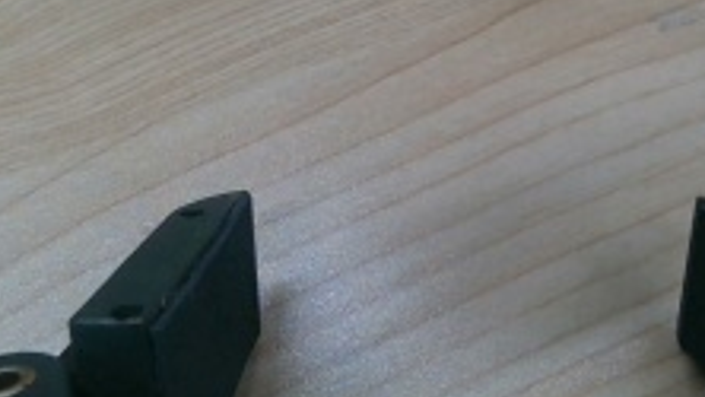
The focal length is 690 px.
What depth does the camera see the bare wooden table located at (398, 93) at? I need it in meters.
0.129 meters.

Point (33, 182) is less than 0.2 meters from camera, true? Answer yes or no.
Yes.

